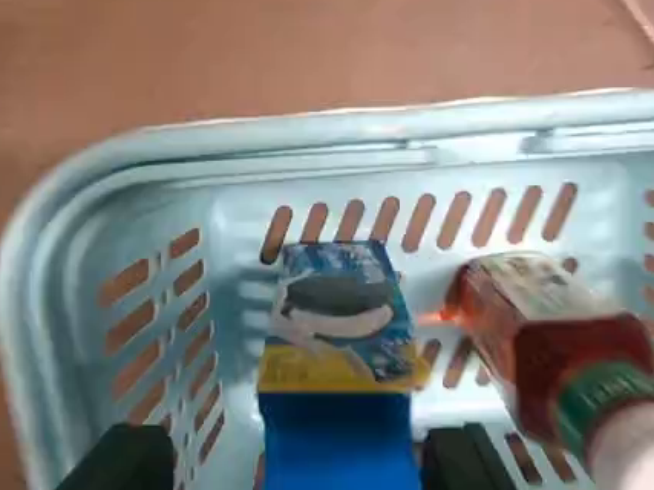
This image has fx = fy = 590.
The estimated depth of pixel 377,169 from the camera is 195 mm.
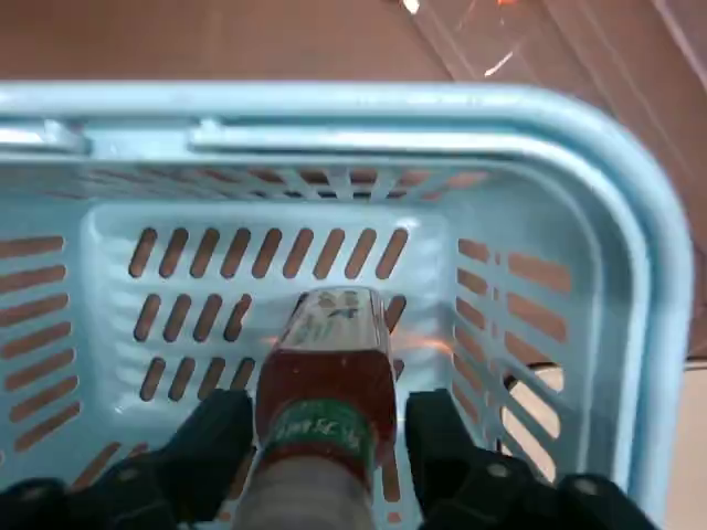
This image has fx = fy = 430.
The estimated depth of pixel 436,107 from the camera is 112 mm.
